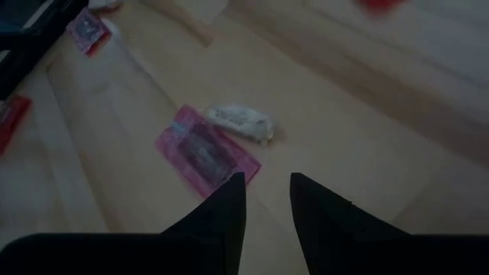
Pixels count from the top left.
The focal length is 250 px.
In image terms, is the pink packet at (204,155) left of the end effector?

yes

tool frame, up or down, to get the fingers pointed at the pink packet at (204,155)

down

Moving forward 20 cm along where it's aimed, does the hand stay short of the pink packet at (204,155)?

no

